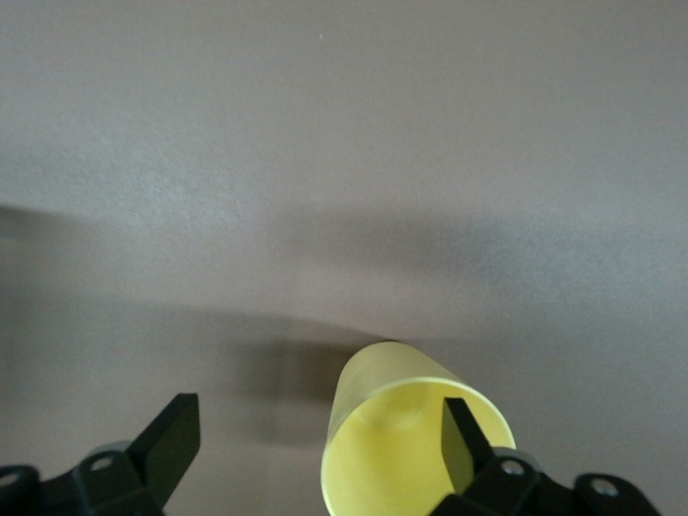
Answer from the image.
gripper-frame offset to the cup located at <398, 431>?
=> Should be 0.039 m to the right, 0.041 m down and 0.071 m forward.
